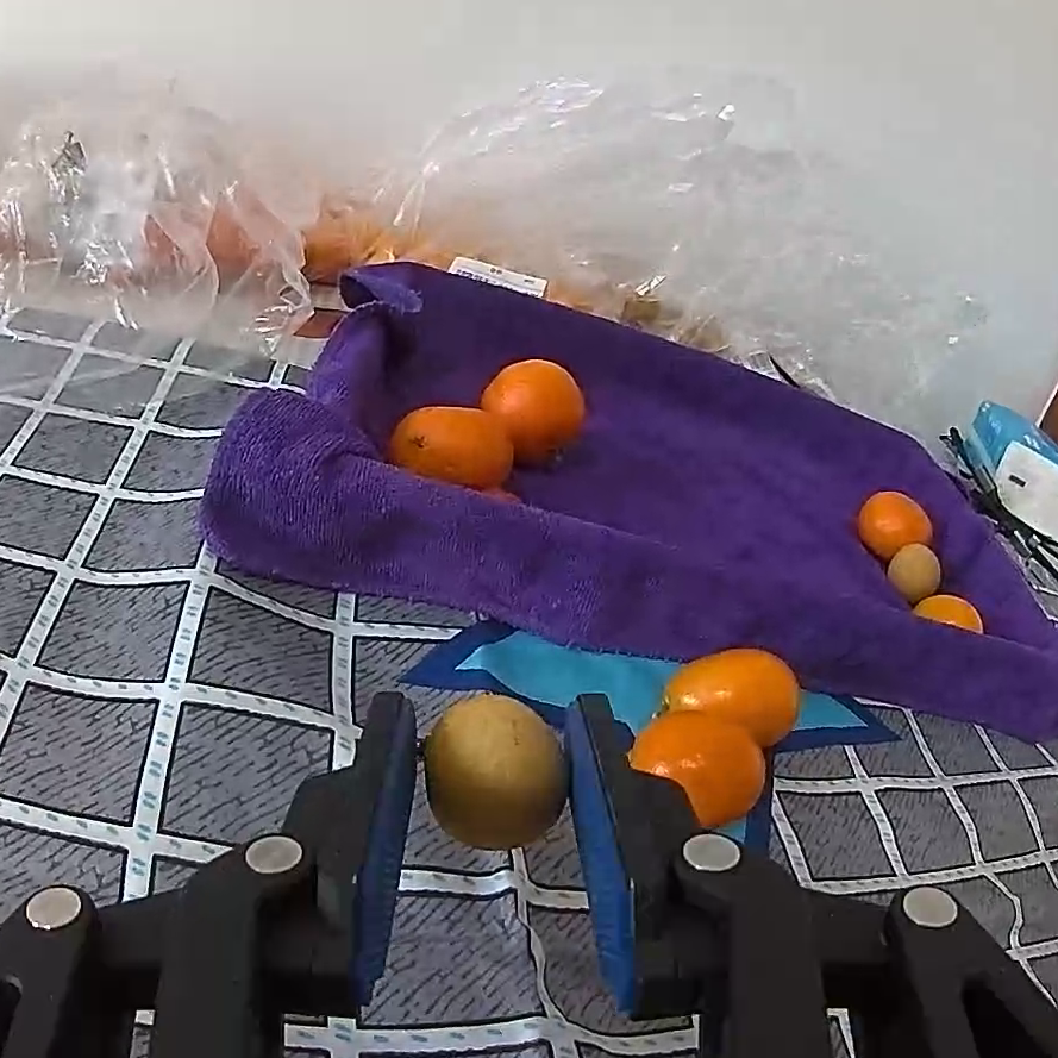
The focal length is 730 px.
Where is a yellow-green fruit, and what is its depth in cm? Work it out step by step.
Pixel: (496, 763)
Edge pixels: (426, 779), (566, 763)
Size in the image = √((566 − 426)² + (779 − 763)²) = 141 px
True size ≈ 2.1 cm
Depth = focal length × true size / size in the image = 730 × 2.1 / 141 = 10.9 cm
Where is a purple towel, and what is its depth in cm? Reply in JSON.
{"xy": [694, 526], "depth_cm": 29.4}
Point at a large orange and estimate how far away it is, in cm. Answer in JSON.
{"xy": [701, 752], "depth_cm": 17.0}
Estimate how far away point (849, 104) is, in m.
0.44
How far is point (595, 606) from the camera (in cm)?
21.6
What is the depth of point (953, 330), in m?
0.43
